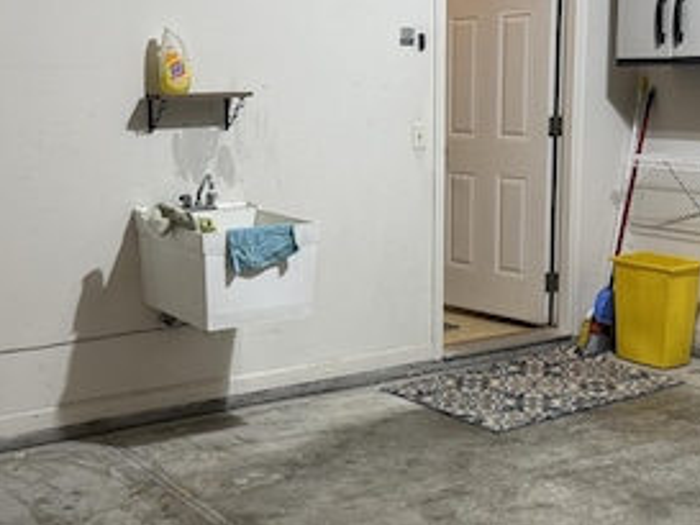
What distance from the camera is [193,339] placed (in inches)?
181

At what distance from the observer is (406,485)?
12.7 ft

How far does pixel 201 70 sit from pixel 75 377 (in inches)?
51.1

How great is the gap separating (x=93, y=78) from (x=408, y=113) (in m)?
1.46

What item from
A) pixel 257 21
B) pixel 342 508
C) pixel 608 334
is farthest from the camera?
pixel 608 334

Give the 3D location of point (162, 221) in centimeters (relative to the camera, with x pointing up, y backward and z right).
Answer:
(15, -427, -71)

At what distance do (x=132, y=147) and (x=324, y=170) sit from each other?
2.88 feet

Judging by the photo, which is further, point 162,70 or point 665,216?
point 665,216

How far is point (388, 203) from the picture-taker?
5.04 meters

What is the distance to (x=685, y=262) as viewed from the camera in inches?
208

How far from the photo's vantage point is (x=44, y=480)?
392 centimetres

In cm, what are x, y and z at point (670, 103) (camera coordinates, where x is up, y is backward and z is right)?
(78, -559, 157)

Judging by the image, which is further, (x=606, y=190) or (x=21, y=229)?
(x=606, y=190)

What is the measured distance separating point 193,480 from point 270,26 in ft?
6.09

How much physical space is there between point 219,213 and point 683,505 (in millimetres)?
1993

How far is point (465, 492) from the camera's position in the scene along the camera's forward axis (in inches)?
149

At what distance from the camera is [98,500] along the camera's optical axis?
147 inches

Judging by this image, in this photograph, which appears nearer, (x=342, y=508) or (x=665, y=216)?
(x=342, y=508)

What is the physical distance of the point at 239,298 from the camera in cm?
403

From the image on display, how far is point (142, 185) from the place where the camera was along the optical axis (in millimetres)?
4388

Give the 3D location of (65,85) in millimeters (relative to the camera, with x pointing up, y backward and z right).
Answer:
(653, -4173, -1054)

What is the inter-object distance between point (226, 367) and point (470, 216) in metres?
1.96

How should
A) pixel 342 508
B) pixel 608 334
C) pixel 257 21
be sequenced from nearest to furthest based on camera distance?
pixel 342 508, pixel 257 21, pixel 608 334
